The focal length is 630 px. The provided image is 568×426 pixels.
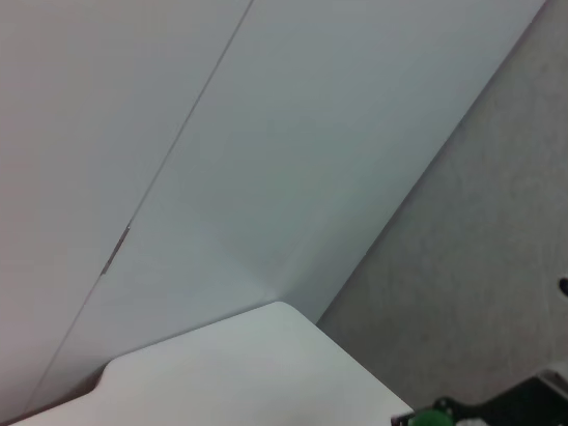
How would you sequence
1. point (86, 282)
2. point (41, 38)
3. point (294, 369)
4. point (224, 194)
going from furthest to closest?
point (294, 369) → point (224, 194) → point (86, 282) → point (41, 38)

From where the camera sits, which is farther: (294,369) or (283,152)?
(294,369)

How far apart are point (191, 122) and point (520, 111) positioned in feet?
2.516

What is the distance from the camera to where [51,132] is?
344 millimetres

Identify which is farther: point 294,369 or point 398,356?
point 398,356

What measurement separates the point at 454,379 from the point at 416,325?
112mm

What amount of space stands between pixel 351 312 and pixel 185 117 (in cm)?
86.3

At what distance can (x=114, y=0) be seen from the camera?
0.324 meters

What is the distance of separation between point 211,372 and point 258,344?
11.4cm

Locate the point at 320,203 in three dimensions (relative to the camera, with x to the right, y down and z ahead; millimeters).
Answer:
(46, -12, 784)

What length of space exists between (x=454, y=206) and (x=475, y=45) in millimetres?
328

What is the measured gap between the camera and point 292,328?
0.844 meters

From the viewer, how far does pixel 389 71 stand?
2.253 feet

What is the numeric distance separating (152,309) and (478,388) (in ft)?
2.451

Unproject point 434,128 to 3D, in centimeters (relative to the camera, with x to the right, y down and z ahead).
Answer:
(23.3, -13.2, 99.2)

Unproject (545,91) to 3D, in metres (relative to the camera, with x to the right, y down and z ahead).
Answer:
(0.418, -0.195, 1.036)

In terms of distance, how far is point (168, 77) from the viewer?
395 millimetres

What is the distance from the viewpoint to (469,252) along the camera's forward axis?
111.6cm

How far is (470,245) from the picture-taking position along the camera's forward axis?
3.655 feet

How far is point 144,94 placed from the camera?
388 millimetres

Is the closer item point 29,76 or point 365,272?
point 29,76

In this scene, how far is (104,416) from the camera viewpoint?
0.510 m

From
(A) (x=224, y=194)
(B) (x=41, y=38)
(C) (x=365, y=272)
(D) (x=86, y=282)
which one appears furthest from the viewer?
(C) (x=365, y=272)
